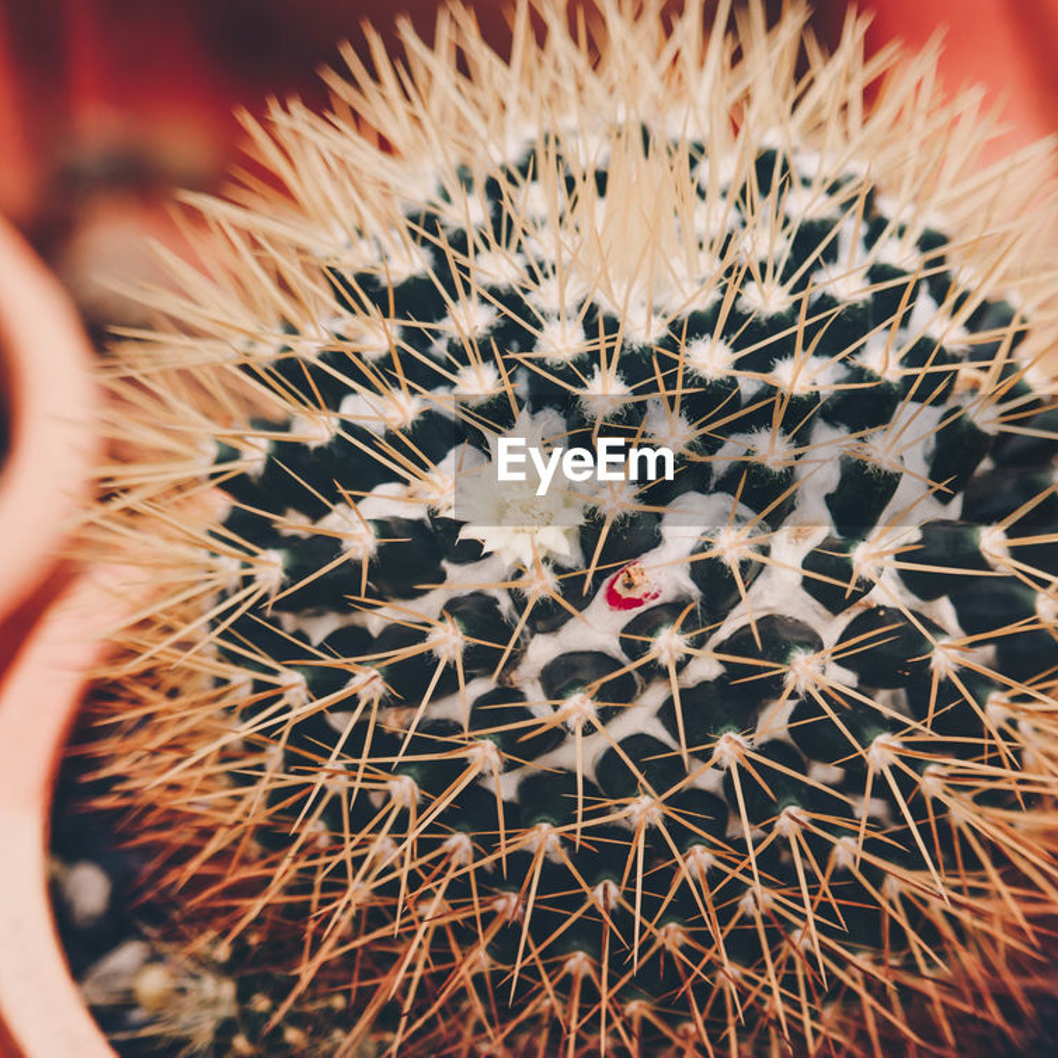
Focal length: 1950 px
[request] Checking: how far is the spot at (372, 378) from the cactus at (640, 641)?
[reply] about 2.6 centimetres
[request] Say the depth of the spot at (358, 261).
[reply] about 14.1 centimetres
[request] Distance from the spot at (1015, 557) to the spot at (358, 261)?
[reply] about 5.2 centimetres
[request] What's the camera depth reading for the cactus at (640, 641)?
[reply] about 12.7 centimetres
